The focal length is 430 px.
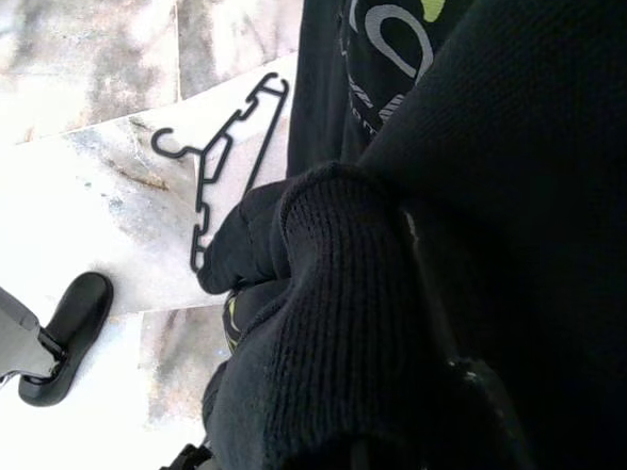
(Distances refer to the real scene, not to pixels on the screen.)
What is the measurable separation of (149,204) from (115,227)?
6.2 cm

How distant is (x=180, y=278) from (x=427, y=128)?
628 mm

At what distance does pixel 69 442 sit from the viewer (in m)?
0.601

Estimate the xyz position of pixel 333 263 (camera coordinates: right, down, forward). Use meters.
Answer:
(0.003, 0.004, 0.065)

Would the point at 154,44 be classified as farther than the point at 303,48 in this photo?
Yes

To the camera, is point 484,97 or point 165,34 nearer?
point 484,97

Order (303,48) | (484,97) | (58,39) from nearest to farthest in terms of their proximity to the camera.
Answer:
(484,97) → (303,48) → (58,39)

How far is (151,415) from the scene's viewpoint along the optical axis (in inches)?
24.15

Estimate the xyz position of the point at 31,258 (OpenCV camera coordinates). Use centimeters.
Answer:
(-42.8, 3.5, 65.2)

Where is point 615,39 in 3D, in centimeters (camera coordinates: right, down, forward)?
(4.5, -2.9, 6.3)

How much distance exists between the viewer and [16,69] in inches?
28.42

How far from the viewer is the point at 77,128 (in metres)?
0.702

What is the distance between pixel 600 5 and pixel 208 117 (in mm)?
708

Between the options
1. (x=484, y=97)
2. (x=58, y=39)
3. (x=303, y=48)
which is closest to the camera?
(x=484, y=97)

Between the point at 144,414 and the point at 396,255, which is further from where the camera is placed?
the point at 144,414

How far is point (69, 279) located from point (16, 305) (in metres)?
0.221

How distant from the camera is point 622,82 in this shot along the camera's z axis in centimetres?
6.5

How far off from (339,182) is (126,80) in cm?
76.9

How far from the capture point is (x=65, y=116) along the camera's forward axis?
2.316 ft

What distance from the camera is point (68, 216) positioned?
668 mm

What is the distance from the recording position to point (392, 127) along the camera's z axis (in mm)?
84

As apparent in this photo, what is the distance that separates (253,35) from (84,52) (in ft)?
0.961

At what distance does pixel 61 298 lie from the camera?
62.7cm
